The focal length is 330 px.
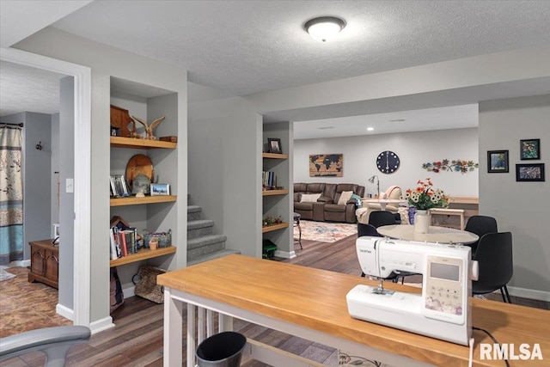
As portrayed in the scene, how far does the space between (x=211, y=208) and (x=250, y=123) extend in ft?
4.74

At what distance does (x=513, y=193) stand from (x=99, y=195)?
4208mm

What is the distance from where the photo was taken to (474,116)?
6.61m

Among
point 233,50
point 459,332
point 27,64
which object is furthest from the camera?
point 233,50

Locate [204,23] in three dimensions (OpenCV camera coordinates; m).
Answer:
(-0.52, -1.19, 2.43)

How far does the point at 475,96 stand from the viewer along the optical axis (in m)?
3.53

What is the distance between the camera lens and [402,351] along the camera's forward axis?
0.99 m

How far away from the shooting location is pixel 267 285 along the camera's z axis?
1462 millimetres

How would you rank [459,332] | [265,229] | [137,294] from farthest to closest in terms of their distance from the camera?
[265,229]
[137,294]
[459,332]

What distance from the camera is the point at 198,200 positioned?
519cm

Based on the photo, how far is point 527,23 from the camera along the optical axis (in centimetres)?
242

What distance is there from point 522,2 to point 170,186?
3256 mm

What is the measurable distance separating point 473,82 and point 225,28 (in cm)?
236

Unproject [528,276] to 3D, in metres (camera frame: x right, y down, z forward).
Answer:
(2.75, 1.01, 3.54)

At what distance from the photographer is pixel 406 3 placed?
2.15m

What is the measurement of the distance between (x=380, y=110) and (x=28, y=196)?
16.9 feet

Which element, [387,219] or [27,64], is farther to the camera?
[387,219]

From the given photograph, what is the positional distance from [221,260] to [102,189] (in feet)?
4.89

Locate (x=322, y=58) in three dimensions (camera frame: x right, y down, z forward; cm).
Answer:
(46, -121, 316)

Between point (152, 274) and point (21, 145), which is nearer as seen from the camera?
point (152, 274)

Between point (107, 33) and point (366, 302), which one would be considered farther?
point (107, 33)

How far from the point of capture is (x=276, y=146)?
523 centimetres

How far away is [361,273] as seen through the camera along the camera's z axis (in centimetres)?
442
